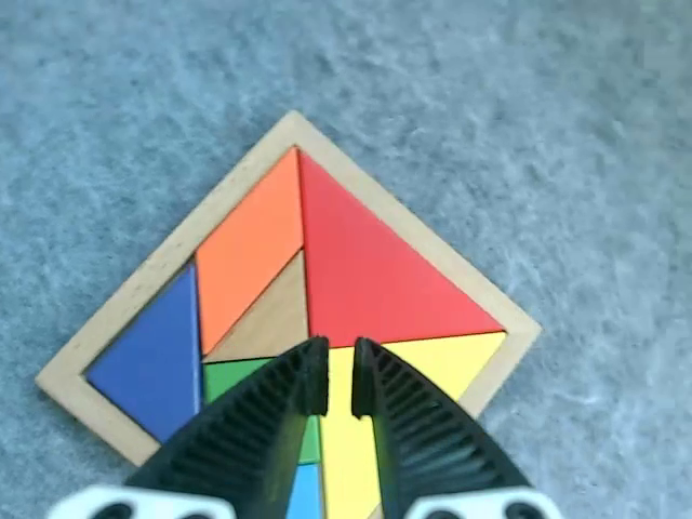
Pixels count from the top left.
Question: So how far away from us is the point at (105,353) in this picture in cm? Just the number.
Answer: 15.2

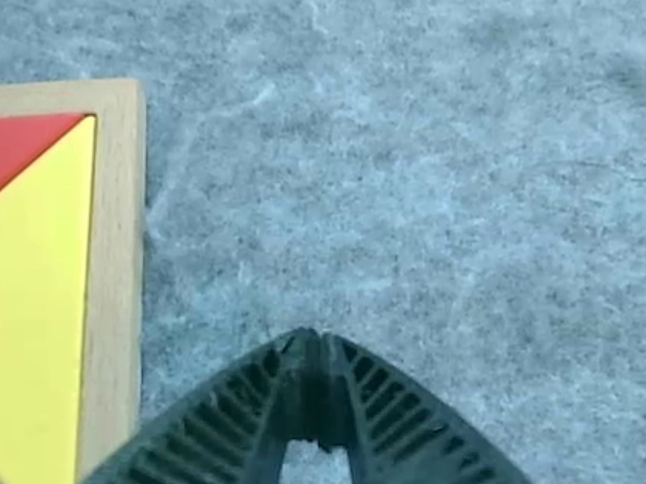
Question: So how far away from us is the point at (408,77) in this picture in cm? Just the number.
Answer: 18.0

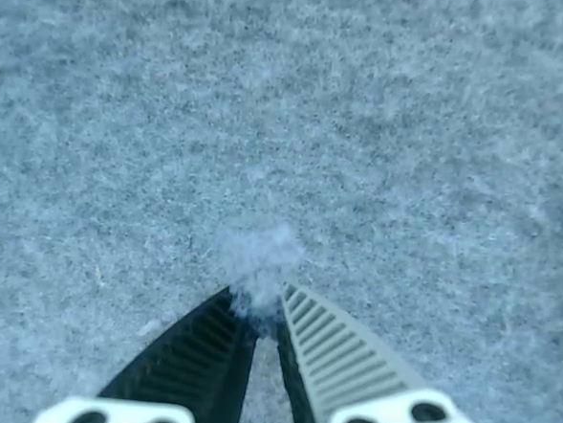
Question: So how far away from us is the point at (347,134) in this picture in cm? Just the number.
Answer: 12.4

